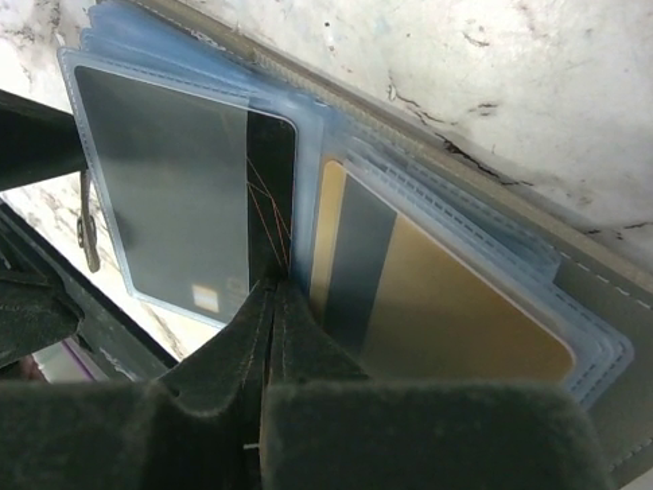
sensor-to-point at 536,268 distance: 0.08 metres
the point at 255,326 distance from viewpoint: 0.11 metres
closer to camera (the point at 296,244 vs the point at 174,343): the point at 296,244
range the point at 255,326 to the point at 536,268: 0.05 metres
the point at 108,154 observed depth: 0.13 metres
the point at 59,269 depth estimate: 0.38 metres
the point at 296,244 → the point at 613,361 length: 0.07 metres
